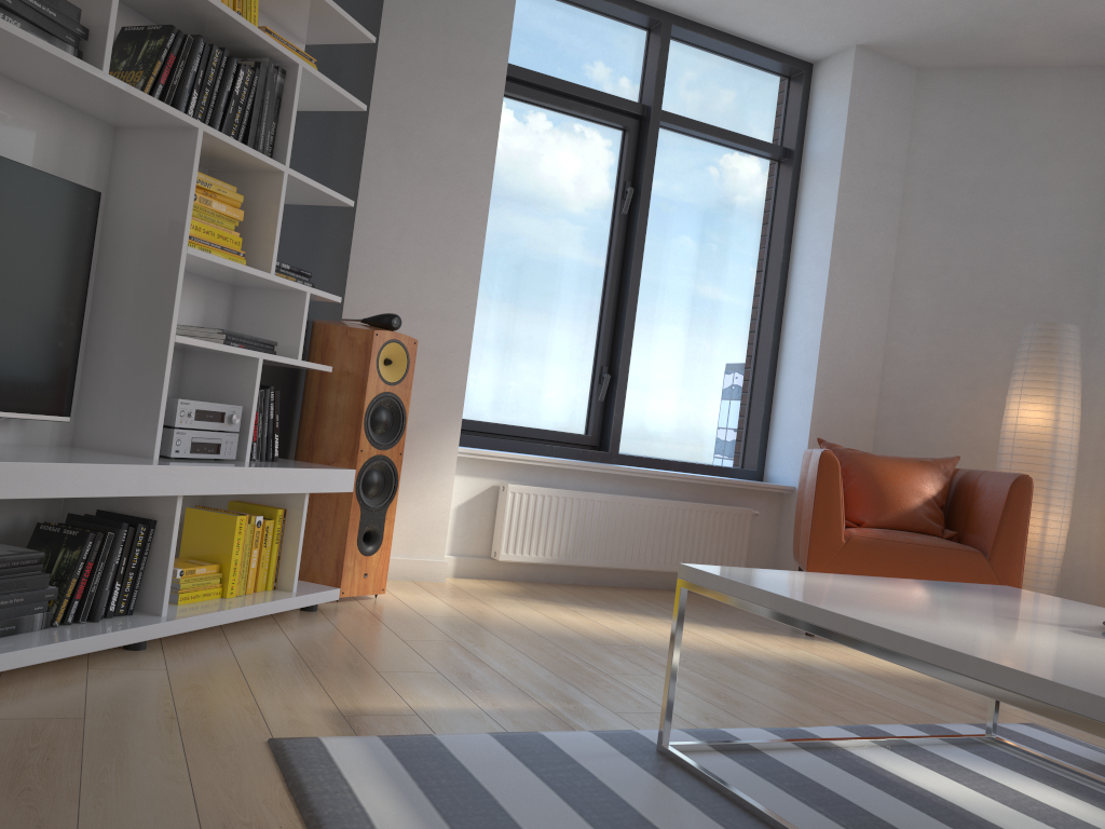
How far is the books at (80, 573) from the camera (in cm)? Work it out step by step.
Opposite edges: (67, 518), (52, 626)
Actual size ~ 27.9 cm
Apparent size = sqrt((67 - 52)**2 + (626 - 518)**2) = 109 px
Focal length ~ 960 px
Distance from the camera = focal length * actual size / apparent size = 960 * 27.9 / 109 = 245.7 cm
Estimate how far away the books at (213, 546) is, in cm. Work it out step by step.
Opposite edges: (222, 510), (222, 597)
Actual size ~ 27.3 cm
Apparent size = 597 - 510 = 87 px
Distance from the camera = focal length * actual size / apparent size = 960 * 27.3 / 87 = 301.2 cm
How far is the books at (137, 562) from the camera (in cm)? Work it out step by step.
Opposite edges: (130, 515), (114, 615)
Actual size ~ 27.9 cm
Apparent size = sqrt((130 - 114)**2 + (615 - 515)**2) = 101 px
Distance from the camera = focal length * actual size / apparent size = 960 * 27.9 / 101 = 265.2 cm
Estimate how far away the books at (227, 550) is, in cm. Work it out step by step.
Opposite edges: (223, 509), (223, 598)
Actual size ~ 28.0 cm
Apparent size = 598 - 509 = 89 px
Distance from the camera = focal length * actual size / apparent size = 960 * 28.0 / 89 = 302.0 cm
